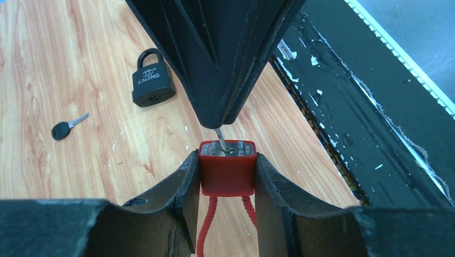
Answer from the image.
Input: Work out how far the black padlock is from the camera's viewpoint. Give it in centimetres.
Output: 30.3
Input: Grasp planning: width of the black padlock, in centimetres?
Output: 5.1
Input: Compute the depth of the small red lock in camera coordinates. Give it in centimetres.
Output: 13.0
